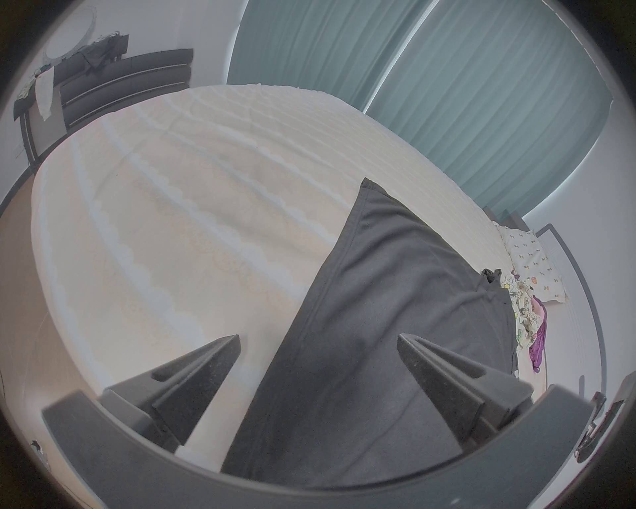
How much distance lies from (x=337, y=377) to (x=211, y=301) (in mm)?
112

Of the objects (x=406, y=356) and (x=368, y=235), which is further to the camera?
(x=368, y=235)

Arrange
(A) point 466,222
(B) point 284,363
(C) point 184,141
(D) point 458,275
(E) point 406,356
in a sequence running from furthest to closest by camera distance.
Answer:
(A) point 466,222 → (D) point 458,275 → (C) point 184,141 → (B) point 284,363 → (E) point 406,356

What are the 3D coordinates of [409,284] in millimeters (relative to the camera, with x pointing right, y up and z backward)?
(115, -37, -198)

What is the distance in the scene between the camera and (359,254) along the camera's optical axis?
7.47 inches

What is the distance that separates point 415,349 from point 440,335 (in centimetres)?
16.2

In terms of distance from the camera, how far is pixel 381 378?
12.6 centimetres

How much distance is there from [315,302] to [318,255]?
5.1 centimetres

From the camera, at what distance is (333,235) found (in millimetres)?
197

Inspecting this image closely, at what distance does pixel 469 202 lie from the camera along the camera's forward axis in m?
0.840

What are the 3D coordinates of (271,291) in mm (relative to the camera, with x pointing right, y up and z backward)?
(-38, -30, -137)

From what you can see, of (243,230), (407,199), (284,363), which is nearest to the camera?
(284,363)

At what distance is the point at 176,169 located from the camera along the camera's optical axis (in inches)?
6.20

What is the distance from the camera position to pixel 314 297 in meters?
0.145

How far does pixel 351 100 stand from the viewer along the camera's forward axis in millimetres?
1106

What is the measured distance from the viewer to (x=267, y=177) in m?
0.207

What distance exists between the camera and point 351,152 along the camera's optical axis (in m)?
0.369

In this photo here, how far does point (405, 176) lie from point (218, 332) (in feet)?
1.820

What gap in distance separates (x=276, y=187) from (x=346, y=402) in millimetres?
232

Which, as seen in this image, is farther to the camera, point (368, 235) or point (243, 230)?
point (368, 235)

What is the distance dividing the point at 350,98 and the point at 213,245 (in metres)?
1.633

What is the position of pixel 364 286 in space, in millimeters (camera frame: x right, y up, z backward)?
(47, -32, -170)

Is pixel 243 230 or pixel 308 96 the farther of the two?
pixel 308 96
